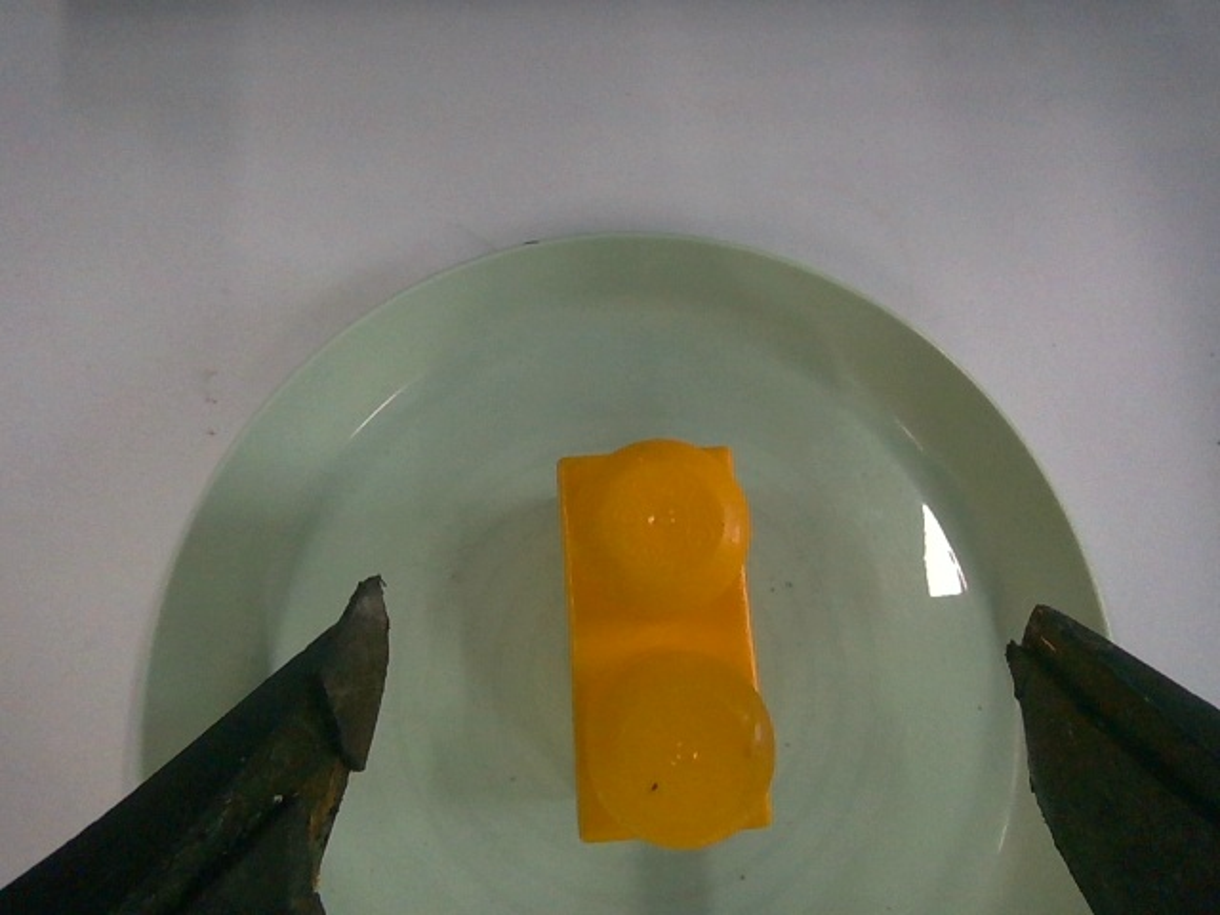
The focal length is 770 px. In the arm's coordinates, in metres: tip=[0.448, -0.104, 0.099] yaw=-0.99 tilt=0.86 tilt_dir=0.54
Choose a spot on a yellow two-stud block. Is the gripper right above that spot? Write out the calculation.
Yellow two-stud block: at (666, 639)
Spot straight below the gripper: (691, 652)
Offset right in the picture ≈ -0.003 m
Offset up in the picture ≈ 0.002 m
Picture right, in the arm's axes = (cos(yaw), sin(yaw)) = (cos(-0.99), sin(-0.99)) = (0.549, -0.836)
Picture up, in the arm's axes = (-sin(yaw), cos(yaw)) = (0.836, 0.549)
Move = offset right × picture right + offset up × picture up = -0.003 × (0.549, -0.836) + 0.002 × (0.836, 0.549) = (0.000, 0.004) m
New position = tip + move = (0.448, -0.104) + (0.000, 0.004) = (0.448, -0.100) m
Distance to move = √(0.000² + 0.004²) = 0.004 m
Lined up (within 0.02 m)? 0.004 < 0.02, so yes
